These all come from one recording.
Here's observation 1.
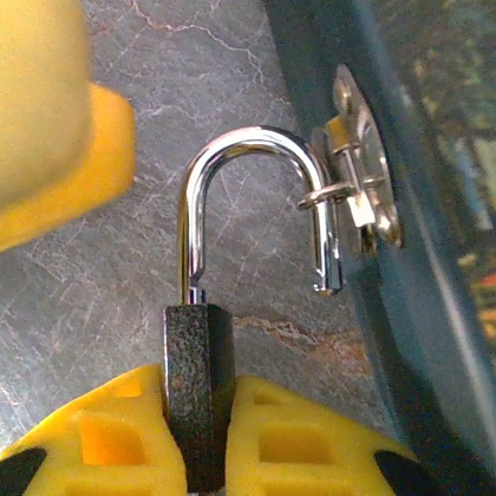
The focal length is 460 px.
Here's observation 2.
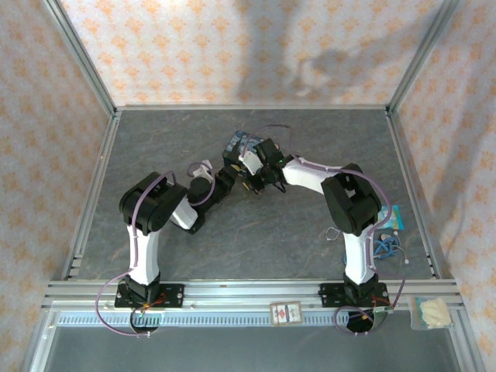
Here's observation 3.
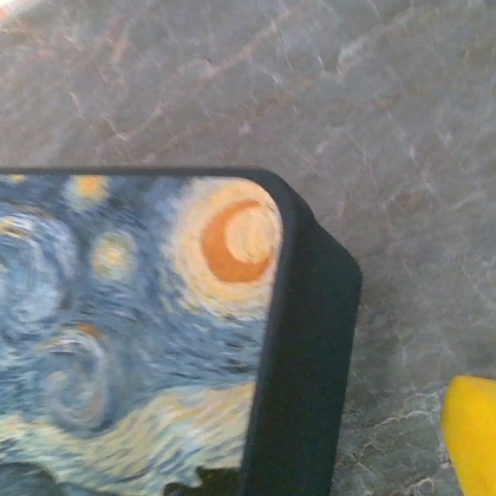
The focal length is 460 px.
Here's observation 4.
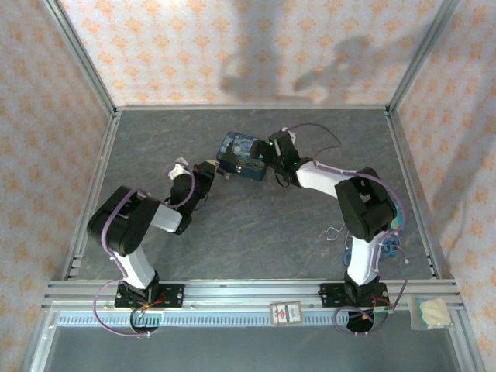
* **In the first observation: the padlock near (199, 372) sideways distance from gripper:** left: 0.2 centimetres
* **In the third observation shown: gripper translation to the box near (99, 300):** left: 2.9 centimetres; up: 0.2 centimetres; forward: 3.2 centimetres
